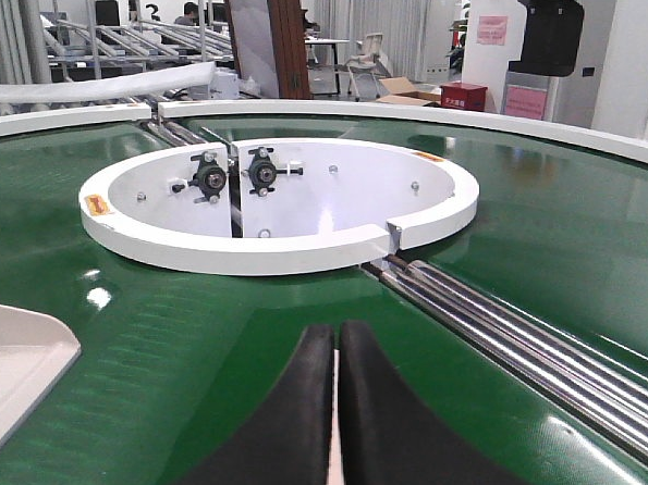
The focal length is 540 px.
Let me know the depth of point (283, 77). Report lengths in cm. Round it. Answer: 207 cm
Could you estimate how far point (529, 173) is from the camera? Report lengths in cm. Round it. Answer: 112 cm
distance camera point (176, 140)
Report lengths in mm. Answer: 1305 mm
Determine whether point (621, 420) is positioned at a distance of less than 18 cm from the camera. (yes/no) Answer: No
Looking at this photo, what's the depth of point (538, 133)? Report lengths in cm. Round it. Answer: 144 cm
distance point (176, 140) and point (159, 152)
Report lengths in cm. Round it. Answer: 28 cm
